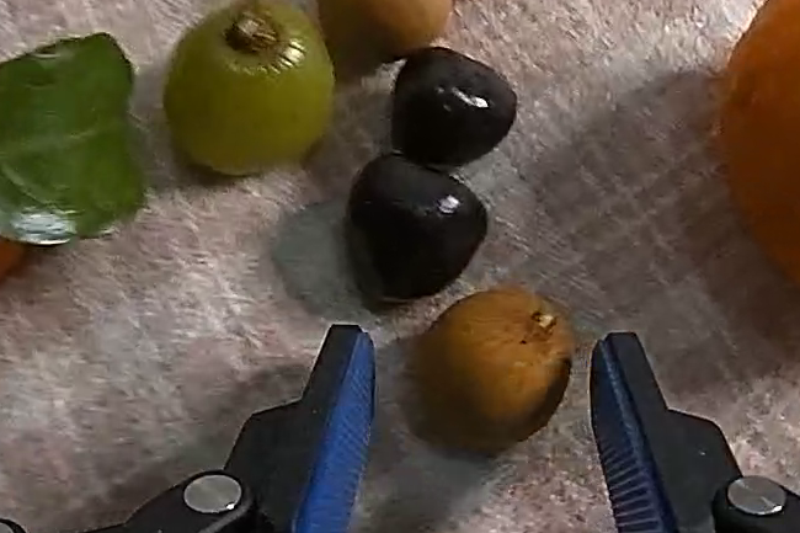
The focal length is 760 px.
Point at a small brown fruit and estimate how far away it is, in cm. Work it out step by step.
Pixel: (492, 362)
Endpoints: (416, 382), (572, 356)
Apparent size = √((572 - 416)² + (382 - 356)²) = 158 px
True size ≈ 2.6 cm
Distance from the camera = focal length · true size / apparent size = 760 · 2.6 / 158 = 12.5 cm
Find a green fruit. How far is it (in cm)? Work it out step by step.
Pixel: (246, 96)
Endpoints: (223, 7), (271, 168)
Apparent size = √((271 - 223)² + (168 - 7)²) = 168 px
True size ≈ 3.0 cm
Distance from the camera = focal length · true size / apparent size = 760 · 3.0 / 168 = 13.6 cm
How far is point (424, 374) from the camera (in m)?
0.123
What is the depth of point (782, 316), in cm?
14.9
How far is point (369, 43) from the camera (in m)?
0.147
